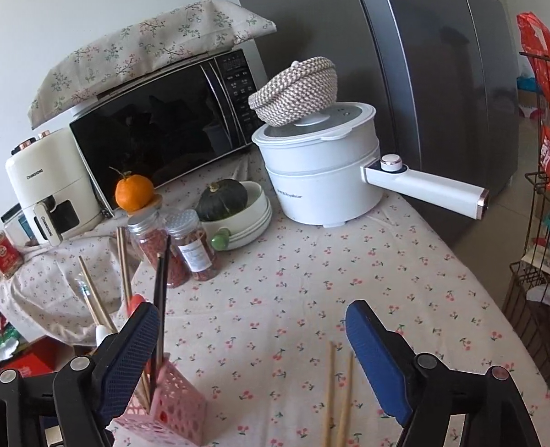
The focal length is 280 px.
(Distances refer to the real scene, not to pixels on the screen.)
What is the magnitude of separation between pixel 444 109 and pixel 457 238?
425 millimetres

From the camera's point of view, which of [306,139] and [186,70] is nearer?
[306,139]

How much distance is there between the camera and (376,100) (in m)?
0.56

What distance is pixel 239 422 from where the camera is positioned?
252 mm

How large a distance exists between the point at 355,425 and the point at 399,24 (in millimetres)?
616

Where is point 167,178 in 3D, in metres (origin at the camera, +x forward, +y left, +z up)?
(0.634, 0.255, 0.109)

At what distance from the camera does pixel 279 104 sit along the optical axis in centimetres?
44.8

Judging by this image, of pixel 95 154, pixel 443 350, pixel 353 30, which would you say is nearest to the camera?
pixel 443 350

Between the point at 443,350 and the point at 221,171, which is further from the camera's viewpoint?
the point at 221,171

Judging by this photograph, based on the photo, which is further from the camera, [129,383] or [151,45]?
[151,45]

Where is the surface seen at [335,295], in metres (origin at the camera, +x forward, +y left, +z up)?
(0.381, -0.085, -0.099)

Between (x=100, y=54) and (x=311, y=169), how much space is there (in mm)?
507

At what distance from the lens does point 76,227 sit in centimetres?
60.6

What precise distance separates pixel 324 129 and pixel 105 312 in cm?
40.8

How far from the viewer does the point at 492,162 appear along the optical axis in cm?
73.2

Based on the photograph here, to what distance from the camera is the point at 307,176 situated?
0.45 meters

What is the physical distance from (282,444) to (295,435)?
16mm

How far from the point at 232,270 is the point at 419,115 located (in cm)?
47.7

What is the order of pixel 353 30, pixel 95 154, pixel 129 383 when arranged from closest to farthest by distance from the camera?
pixel 129 383 < pixel 353 30 < pixel 95 154

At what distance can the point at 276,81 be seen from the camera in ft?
1.38

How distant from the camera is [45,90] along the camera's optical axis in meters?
0.39

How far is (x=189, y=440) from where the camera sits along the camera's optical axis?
0.707 feet

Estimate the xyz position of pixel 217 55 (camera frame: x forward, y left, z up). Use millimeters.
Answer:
(567, 128, 395)
